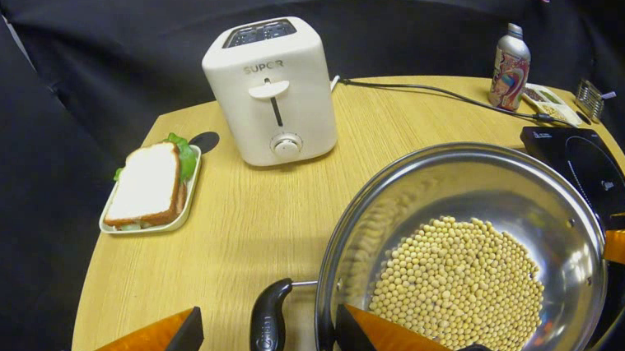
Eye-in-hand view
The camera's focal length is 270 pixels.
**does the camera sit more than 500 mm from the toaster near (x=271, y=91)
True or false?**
false

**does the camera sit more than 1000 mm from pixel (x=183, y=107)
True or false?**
false

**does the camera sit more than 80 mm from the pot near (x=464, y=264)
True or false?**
true

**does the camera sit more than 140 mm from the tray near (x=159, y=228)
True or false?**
true

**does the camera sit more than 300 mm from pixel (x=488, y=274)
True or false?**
false

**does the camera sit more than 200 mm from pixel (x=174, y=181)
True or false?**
true

